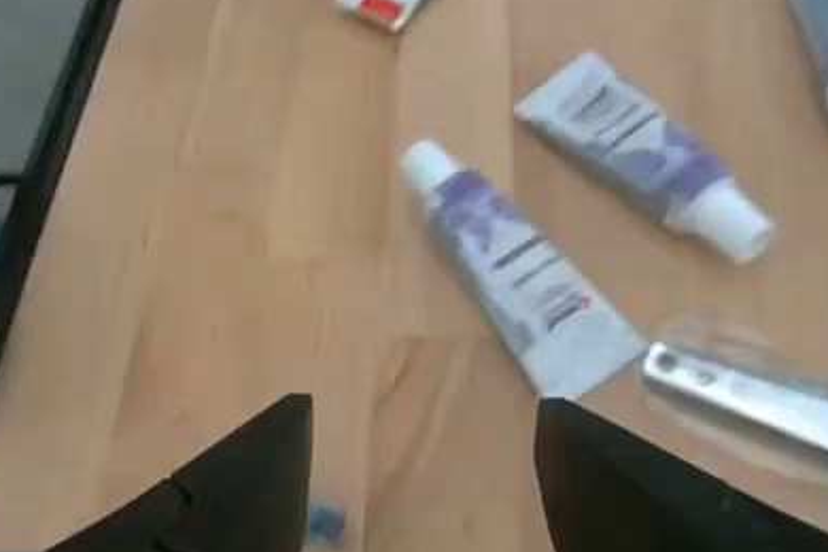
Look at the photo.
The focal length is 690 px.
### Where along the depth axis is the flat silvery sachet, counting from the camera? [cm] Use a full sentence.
From where the picture was taken, the flat silvery sachet is about 18.4 cm away.

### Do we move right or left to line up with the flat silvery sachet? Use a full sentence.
The flat silvery sachet is positioned to the gripper's right.

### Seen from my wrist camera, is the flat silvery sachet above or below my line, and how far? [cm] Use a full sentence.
The up/down offset of the flat silvery sachet from the tool axis, in the tool frame, is 3.8 cm down.

